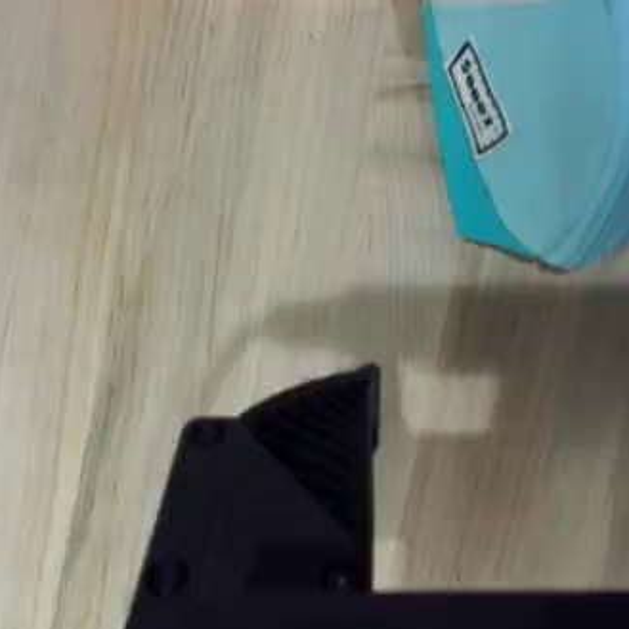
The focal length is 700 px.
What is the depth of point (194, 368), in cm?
28.6
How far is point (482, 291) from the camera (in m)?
0.27
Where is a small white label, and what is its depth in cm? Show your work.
Location: (477, 92)
Edges: (460, 49), (494, 147)
Size in pixels = sqrt((494 - 460)^2 + (147 - 49)^2) = 104 px
Real size ≈ 3.4 cm
Depth = focal length * real size / size in pixels = 700 * 3.4 / 104 = 22.9 cm
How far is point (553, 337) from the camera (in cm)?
26.4
